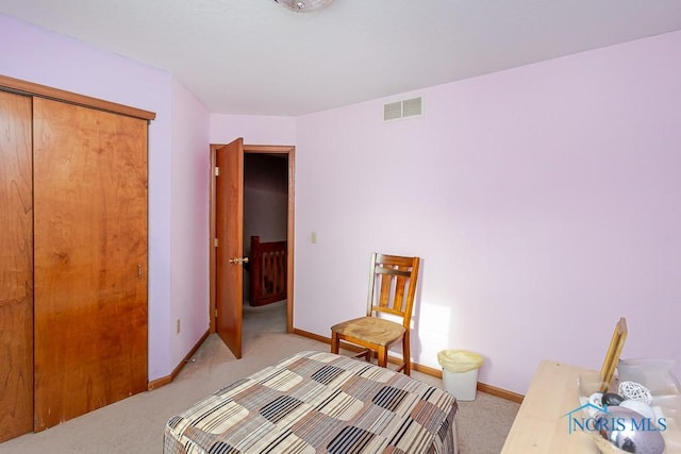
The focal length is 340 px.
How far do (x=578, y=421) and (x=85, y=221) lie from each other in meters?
2.65

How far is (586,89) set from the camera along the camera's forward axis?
84.4 inches

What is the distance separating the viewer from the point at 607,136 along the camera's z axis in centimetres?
209

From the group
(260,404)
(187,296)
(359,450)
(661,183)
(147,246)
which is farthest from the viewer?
(187,296)

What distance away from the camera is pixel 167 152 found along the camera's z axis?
258cm

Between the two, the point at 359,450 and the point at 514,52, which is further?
the point at 514,52

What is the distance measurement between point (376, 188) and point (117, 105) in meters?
2.02

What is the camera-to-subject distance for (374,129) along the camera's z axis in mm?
3066

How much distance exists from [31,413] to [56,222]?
1.11 meters

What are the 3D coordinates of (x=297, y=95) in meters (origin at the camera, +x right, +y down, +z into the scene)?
(-0.37, -1.14, 2.98)

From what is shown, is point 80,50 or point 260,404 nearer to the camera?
point 260,404

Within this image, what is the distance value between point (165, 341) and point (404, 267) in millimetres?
1945

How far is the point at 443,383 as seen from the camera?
8.38 feet

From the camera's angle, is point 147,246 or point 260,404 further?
point 147,246

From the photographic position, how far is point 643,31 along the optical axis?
1898mm

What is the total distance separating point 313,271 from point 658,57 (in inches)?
117

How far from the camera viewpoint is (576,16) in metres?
1.76

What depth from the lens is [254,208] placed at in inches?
207

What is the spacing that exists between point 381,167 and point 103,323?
2.38m

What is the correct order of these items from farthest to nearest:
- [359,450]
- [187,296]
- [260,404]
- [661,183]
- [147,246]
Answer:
[187,296]
[147,246]
[661,183]
[260,404]
[359,450]

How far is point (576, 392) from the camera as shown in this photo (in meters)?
1.20

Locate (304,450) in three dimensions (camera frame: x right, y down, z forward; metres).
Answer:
(-0.12, 0.73, 1.12)

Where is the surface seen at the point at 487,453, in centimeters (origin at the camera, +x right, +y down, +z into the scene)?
(82, 126, 191)
